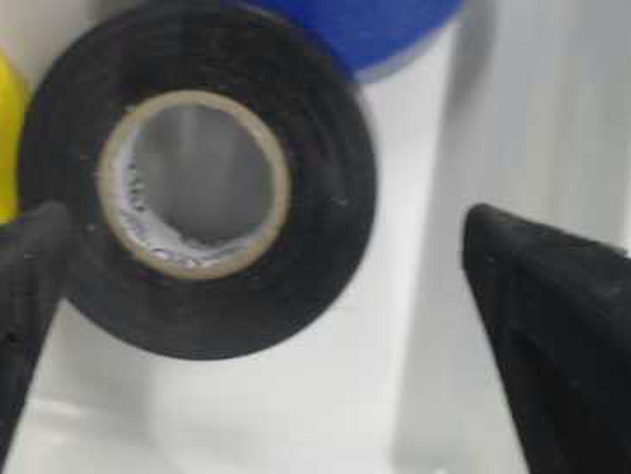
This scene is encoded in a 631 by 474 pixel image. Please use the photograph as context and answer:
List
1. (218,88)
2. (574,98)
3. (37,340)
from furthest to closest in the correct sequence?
(574,98)
(218,88)
(37,340)

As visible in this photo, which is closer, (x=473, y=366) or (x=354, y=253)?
(x=354, y=253)

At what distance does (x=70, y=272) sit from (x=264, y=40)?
5.8cm

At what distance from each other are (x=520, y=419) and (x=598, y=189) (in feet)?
0.252

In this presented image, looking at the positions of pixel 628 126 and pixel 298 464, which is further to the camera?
pixel 298 464

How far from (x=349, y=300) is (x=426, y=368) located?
0.021 m

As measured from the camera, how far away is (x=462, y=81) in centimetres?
24.1

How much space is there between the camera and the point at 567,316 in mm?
123

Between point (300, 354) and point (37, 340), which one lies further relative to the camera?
point (300, 354)

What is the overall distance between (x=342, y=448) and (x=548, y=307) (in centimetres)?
11.2

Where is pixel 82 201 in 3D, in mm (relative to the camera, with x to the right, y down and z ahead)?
(-44, -7, 209)

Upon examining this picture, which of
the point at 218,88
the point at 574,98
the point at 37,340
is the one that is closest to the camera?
the point at 37,340

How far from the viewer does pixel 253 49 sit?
0.200 metres

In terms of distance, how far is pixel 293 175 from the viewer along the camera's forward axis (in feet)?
0.673

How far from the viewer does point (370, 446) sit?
23.4 centimetres

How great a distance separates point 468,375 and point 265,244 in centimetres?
5.6

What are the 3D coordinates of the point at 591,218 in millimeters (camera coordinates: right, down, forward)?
(51, -3, 209)

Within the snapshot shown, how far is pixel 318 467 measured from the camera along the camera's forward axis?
232mm

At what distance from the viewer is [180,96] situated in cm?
20.4

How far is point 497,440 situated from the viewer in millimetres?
231

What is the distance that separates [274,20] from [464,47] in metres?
0.057

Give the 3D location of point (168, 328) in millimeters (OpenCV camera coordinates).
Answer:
(-28, 18, 214)

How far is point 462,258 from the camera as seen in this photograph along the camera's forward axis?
6.58 inches
